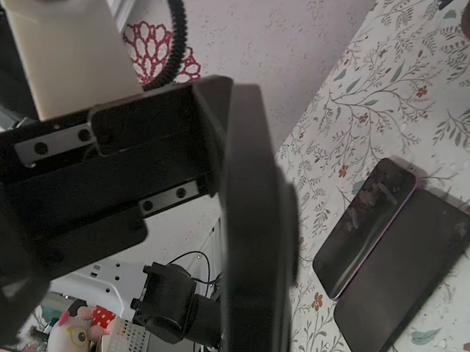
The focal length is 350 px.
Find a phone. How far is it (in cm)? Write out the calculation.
Pixel: (418, 251)
Edges: (347, 344), (451, 205)
Span in the image = √((451 − 347)² + (344 − 205)²) = 174 px
True span ≈ 14.6 cm
Distance from the camera = focal length × true span ÷ span in the image = 350 × 14.6 ÷ 174 = 29.4 cm
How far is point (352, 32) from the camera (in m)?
0.681
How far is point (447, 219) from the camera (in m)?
0.280
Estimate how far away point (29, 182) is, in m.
0.161
